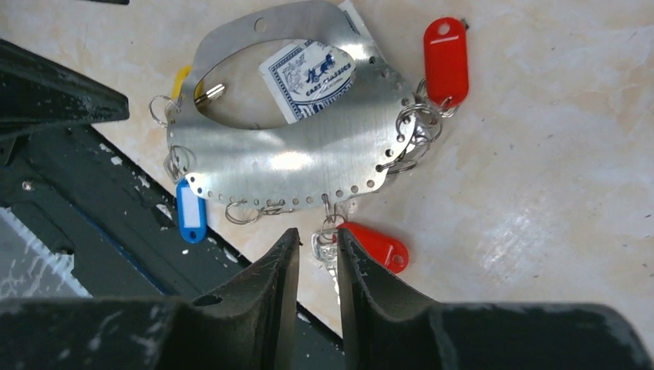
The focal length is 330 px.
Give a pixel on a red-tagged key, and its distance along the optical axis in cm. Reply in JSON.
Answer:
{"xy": [324, 247], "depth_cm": 21.7}

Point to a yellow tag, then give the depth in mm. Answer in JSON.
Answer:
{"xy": [180, 78], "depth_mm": 239}

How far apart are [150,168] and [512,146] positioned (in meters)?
0.250

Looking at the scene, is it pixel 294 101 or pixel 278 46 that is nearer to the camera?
pixel 294 101

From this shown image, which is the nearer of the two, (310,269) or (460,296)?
(460,296)

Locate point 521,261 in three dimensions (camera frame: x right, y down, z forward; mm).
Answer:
(107, 41, 181)

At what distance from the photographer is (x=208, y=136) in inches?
8.75

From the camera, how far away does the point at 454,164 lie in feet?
0.618

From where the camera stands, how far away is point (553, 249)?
17.6 centimetres

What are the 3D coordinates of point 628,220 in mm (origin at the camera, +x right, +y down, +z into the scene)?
(151, 16, 165)

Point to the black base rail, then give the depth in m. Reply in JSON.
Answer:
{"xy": [77, 231], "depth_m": 0.279}

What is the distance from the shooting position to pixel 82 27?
26.9 cm

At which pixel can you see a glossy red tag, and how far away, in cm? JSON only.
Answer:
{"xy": [446, 57], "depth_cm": 18.1}

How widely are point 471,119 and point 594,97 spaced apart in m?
0.058

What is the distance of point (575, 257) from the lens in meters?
0.173

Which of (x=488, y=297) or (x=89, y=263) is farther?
(x=89, y=263)

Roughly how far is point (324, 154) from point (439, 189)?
0.227ft

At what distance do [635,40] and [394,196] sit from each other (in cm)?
13.8

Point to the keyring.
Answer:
(308,159)

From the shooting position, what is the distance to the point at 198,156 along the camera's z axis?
0.750ft

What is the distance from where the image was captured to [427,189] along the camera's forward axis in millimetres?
194

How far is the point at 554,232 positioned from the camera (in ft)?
0.576

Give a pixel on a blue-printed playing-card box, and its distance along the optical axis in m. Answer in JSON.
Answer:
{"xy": [308, 81], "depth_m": 0.191}
